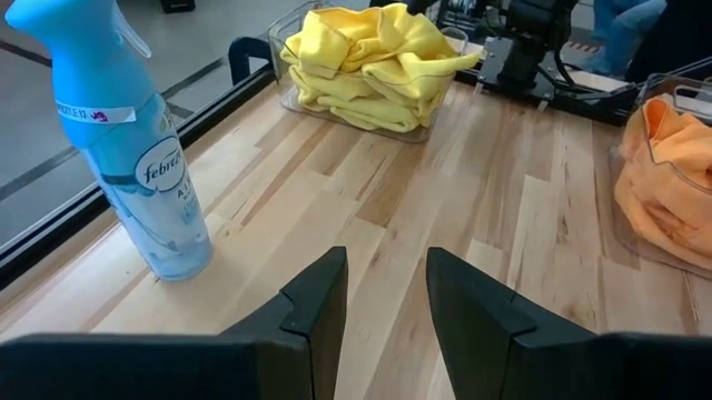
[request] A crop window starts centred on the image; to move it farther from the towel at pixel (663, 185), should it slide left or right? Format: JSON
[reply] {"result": "left"}
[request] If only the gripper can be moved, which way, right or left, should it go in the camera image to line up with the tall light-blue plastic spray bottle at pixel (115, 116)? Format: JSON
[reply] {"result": "left"}
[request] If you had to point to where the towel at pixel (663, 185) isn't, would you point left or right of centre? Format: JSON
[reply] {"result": "left"}
